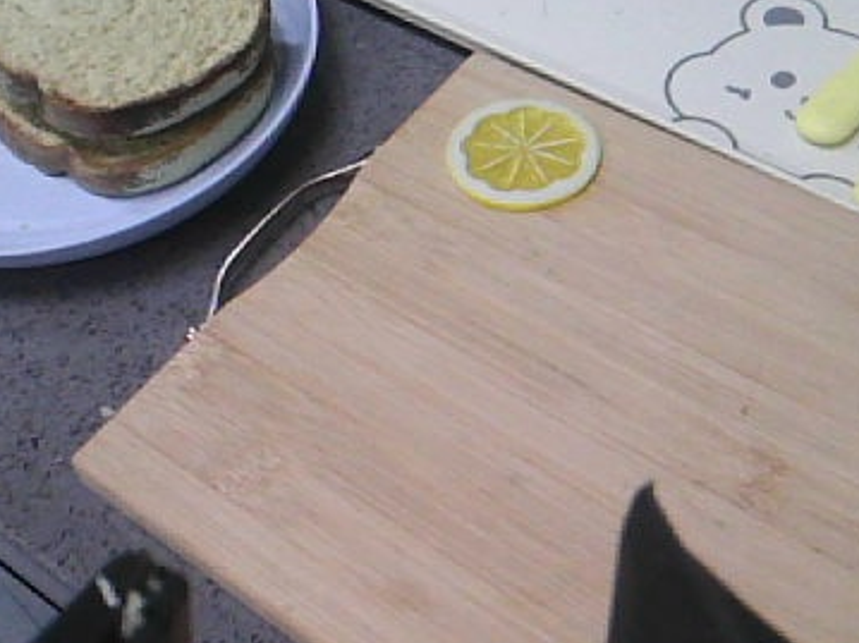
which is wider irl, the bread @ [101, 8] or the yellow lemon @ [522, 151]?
bread
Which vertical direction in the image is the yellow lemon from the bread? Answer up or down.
down
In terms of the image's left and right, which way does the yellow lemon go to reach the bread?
left
